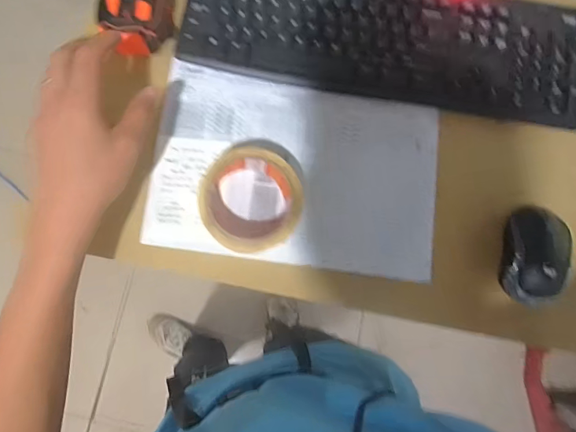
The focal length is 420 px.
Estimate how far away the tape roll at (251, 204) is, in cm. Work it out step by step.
Edge pixels: (250, 142), (250, 254)
Actual size: about 11.0 cm
Apparent size = 254 - 142 = 112 px
Distance from the camera = focal length * actual size / apparent size = 420 * 11.0 / 112 = 41.2 cm
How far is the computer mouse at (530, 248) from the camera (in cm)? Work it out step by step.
Edge pixels: (534, 205), (534, 304)
Actual size: about 9.5 cm
Apparent size = 304 - 205 = 99 px
Distance from the camera = focal length * actual size / apparent size = 420 * 9.5 / 99 = 40.3 cm
